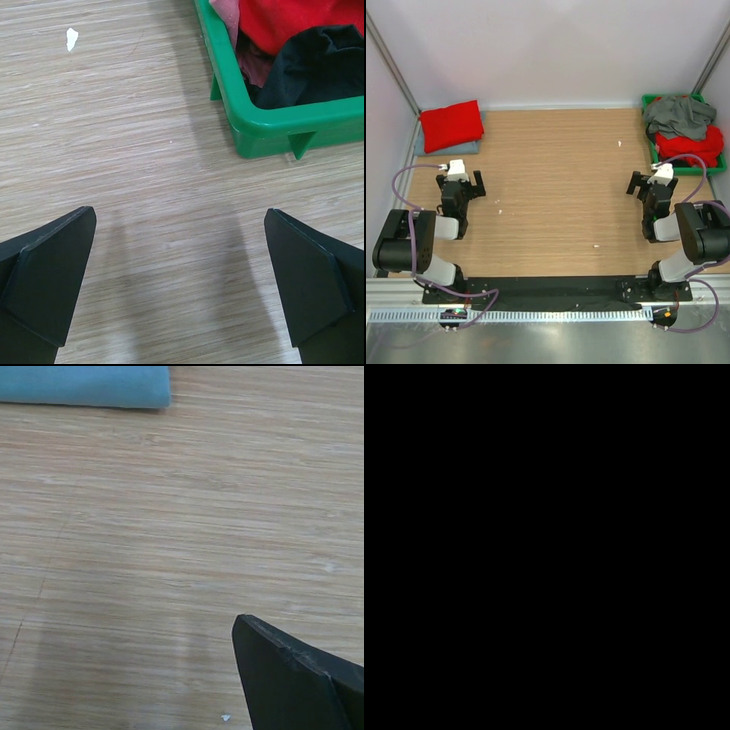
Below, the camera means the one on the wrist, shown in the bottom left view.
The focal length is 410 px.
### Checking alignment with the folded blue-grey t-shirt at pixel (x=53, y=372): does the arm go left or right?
Left.

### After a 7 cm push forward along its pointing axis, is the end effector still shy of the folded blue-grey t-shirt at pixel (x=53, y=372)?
Yes.

